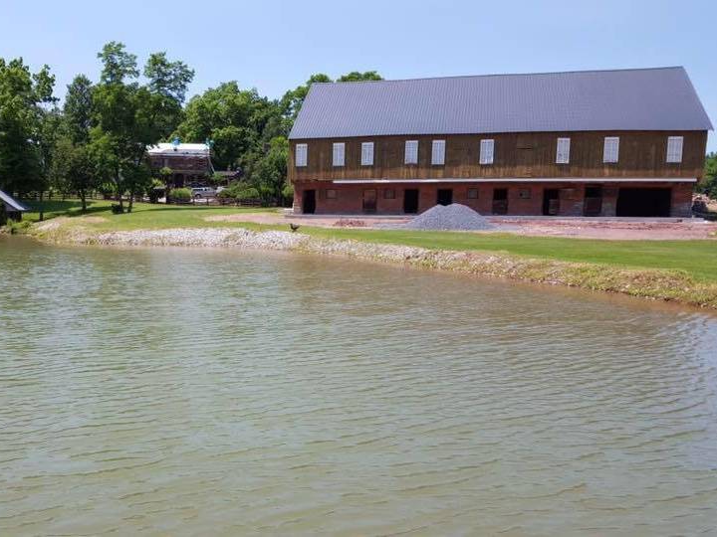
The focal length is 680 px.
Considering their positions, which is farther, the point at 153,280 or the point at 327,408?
the point at 153,280

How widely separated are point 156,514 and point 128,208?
60.5 m

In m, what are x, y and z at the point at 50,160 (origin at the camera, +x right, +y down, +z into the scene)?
(-33.09, -11.60, 72.05)

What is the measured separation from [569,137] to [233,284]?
34.8 m

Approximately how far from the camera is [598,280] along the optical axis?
22.9 m

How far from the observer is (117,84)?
67642 millimetres

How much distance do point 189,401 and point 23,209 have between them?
54.8 m

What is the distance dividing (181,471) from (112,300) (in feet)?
41.7

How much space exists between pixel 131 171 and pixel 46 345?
182ft

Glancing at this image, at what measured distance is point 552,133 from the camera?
164ft

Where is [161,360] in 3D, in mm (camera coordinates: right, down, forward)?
(-3560, 1667, 12181)

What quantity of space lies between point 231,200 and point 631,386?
66215 mm

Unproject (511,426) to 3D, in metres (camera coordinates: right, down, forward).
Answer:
(2.05, 2.12, 9.12)

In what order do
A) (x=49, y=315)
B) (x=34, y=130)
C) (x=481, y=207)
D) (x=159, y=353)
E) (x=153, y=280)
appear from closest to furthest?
(x=159, y=353)
(x=49, y=315)
(x=153, y=280)
(x=481, y=207)
(x=34, y=130)

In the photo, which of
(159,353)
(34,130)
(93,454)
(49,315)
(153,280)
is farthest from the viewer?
(34,130)

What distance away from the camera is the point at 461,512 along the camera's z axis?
6.68 meters

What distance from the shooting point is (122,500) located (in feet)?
22.1

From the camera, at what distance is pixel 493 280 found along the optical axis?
24998mm

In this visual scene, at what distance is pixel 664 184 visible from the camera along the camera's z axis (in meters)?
49.4

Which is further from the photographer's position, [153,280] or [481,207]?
[481,207]

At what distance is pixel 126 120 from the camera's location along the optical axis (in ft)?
217

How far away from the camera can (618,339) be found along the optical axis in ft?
48.6
